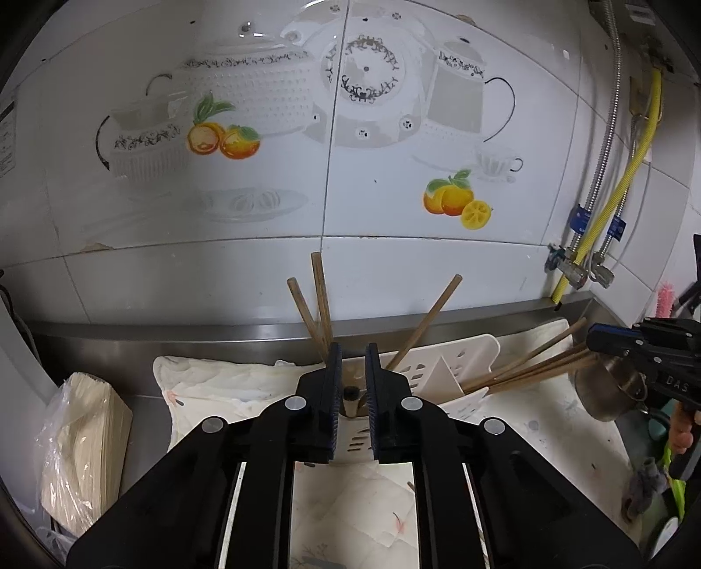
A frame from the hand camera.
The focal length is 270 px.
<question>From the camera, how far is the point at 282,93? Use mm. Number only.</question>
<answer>174</answer>
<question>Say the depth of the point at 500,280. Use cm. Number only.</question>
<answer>36.2</answer>
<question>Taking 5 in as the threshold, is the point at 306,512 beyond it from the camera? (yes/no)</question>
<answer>Yes.</answer>
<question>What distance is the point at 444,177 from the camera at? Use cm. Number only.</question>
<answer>25.1</answer>
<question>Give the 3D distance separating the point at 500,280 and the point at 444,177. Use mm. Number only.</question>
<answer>198</answer>
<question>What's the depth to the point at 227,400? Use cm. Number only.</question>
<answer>28.9</answer>
